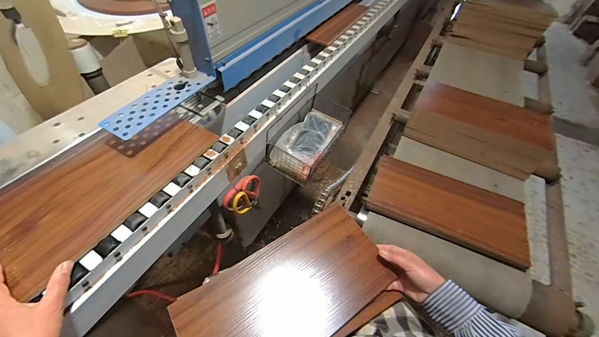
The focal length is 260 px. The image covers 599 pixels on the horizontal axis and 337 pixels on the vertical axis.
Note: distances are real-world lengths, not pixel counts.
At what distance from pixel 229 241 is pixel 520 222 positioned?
780mm

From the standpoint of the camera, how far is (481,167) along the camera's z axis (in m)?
0.87

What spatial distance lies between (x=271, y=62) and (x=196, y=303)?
626 mm

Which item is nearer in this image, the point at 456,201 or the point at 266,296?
the point at 266,296

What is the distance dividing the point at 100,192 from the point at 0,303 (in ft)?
0.60

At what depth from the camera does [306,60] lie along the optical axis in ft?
2.92

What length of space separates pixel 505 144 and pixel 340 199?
549 mm

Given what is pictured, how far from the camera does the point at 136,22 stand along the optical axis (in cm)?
87.1

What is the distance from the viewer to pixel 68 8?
0.90 meters

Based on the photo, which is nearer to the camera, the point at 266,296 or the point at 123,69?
the point at 266,296

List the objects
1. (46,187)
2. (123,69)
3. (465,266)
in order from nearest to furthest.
(46,187)
(465,266)
(123,69)

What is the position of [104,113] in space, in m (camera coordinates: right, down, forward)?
(-0.409, -0.116, 0.538)

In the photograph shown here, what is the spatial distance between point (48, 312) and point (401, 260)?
1.715 feet

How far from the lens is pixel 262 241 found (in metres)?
1.35

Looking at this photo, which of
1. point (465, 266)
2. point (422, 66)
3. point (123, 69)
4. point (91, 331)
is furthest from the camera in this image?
point (123, 69)

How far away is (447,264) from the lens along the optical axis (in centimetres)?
63.8

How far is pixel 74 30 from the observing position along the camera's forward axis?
82.5 centimetres

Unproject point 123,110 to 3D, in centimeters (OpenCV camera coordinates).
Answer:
(-34.0, -11.1, 49.4)

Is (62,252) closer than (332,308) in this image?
Yes

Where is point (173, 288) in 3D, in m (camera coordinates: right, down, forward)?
(-0.590, 0.563, 1.202)

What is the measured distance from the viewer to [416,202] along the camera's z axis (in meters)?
0.71

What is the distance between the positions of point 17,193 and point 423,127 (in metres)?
1.03

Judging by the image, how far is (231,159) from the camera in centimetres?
54.5
